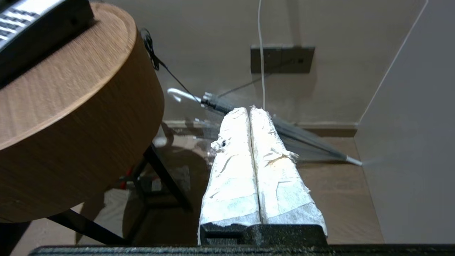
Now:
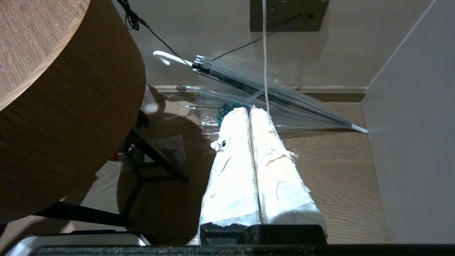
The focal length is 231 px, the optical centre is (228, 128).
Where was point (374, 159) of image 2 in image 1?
[370, 189]
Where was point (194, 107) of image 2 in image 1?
[200, 138]
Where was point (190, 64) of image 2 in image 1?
[199, 100]
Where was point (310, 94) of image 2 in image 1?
[306, 129]
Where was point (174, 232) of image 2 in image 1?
out of view
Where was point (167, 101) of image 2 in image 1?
[175, 136]
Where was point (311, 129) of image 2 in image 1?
[309, 162]
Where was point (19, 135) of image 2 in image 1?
[76, 133]
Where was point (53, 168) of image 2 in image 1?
[90, 166]
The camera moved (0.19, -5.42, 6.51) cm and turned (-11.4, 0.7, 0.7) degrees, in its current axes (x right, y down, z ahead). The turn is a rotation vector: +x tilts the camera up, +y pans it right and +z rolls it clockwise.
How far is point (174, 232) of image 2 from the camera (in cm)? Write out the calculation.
Same point in image 1: out of view, so can't triangulate
Estimated depth ≈ 69.9 cm
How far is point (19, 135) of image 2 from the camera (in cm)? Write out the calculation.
Same point in image 1: (76, 133)
Lens distortion: small
With the camera's turn undone = (76, 133) rotated by (11.4, -0.7, -0.7) degrees = (69, 88)
Disparity in x = 69 - 19 = 50 px
Pixels from centre = 69 - 228 = -159 px
Depth = (focal length * move right - pixels from centre * move ahead) / disparity = (231 * 0.19 - (-159) * 6.51) / 50 = (43.89 - (-1035.09)) / 50 = 1078.98 / 50 = 21.6 cm
